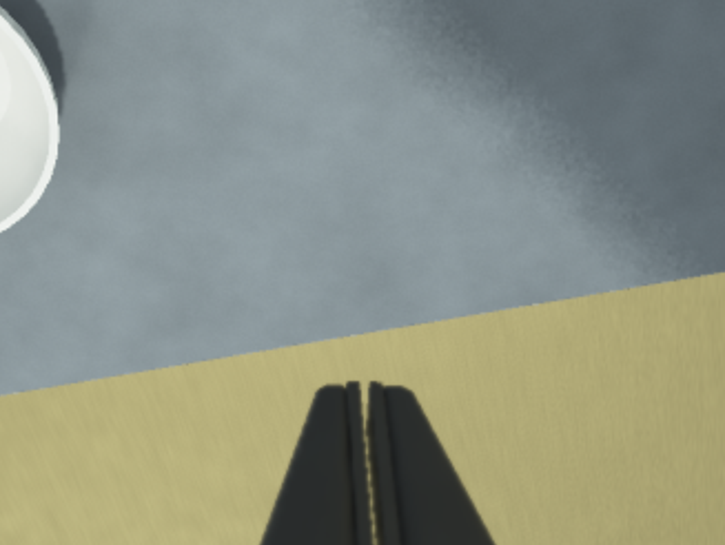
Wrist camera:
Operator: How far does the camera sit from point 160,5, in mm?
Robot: ~390 mm
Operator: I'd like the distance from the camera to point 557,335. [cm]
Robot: ~136.1 cm
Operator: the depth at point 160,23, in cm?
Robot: ~39.4 cm
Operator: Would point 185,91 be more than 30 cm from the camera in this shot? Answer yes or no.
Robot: yes
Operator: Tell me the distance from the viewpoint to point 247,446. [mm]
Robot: ~1446 mm
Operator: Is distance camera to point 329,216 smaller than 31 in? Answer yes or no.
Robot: yes
